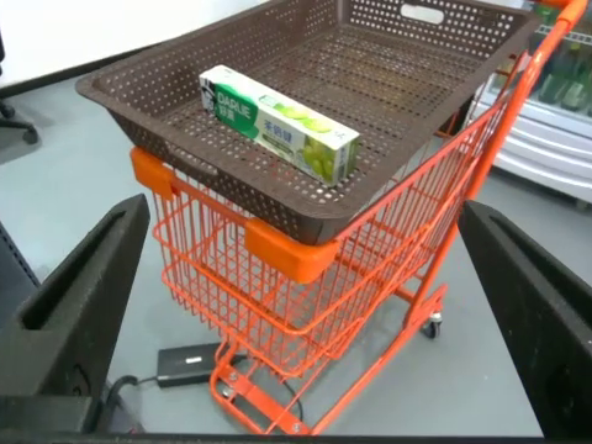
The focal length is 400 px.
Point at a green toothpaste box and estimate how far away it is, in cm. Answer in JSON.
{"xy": [302, 136], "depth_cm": 42.1}
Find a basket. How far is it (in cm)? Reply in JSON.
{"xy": [352, 51], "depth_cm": 65.9}
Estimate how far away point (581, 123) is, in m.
1.501
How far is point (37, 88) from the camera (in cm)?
250.9
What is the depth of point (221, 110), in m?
0.505
